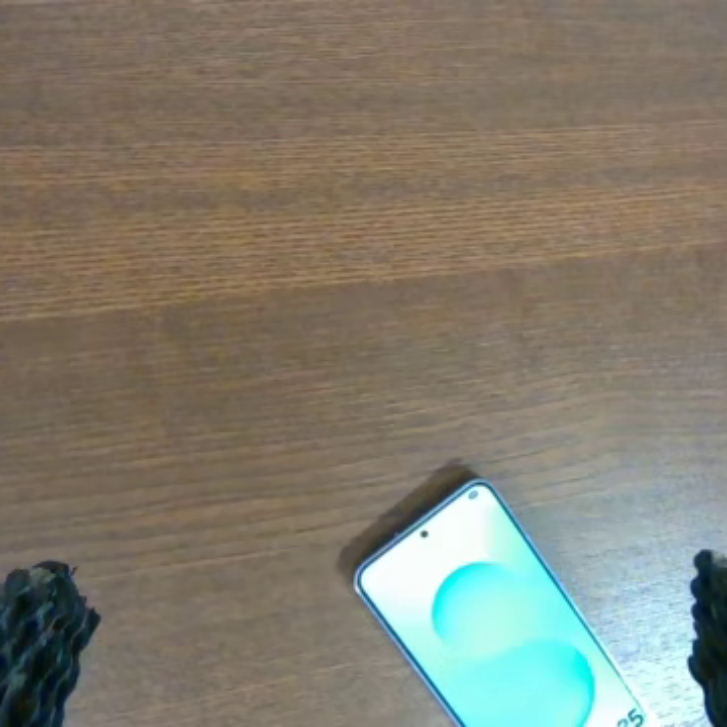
(1) How far into the scene is the phone, counting from the camera, in mm? Just the number.
Solution: 272
(2) How much do the fingers need to go left or right to get in line with the phone, in mm? Just the number. Positive means right.
Solution: +29
